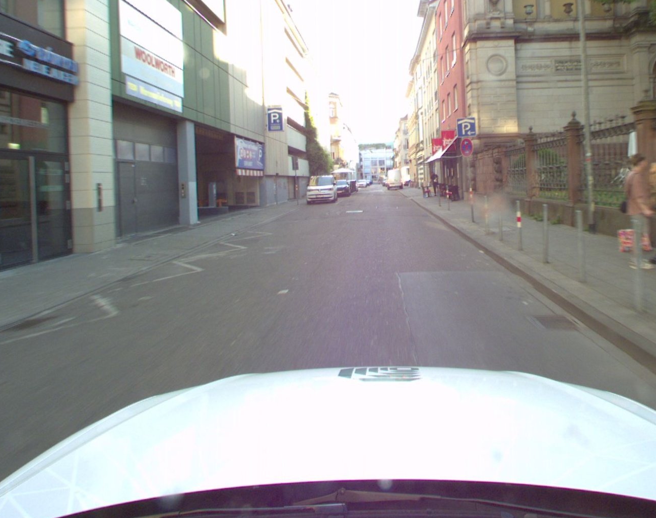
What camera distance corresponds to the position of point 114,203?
13.2 m

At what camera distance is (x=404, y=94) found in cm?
6749

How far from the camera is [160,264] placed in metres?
10.7

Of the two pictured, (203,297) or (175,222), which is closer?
(203,297)

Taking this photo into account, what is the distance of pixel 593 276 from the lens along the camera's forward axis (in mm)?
6427

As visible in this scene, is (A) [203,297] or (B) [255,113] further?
(B) [255,113]

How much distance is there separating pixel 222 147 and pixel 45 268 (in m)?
20.7

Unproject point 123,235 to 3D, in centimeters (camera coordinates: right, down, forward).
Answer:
(-597, -79, 1522)

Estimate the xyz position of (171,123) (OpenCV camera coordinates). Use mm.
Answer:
(-5795, -5072, 18411)

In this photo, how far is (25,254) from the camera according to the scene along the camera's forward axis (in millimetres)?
12599

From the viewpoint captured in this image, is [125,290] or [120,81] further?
[120,81]

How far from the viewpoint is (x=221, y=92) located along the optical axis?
22.3m

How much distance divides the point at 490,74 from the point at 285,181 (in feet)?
61.4

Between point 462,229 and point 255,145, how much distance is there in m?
18.1

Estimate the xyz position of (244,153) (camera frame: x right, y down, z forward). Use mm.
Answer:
(-4412, -5696, 26484)

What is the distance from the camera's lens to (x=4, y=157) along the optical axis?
10220 millimetres

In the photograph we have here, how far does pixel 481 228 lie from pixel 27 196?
1065 centimetres

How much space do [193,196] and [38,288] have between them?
1108 cm

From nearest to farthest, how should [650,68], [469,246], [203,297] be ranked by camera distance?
[203,297]
[469,246]
[650,68]

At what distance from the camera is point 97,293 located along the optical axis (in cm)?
824

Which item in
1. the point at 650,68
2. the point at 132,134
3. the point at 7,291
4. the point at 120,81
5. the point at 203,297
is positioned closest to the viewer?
the point at 203,297

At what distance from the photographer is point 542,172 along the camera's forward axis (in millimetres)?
14102

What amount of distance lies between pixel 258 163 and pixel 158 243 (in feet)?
54.8
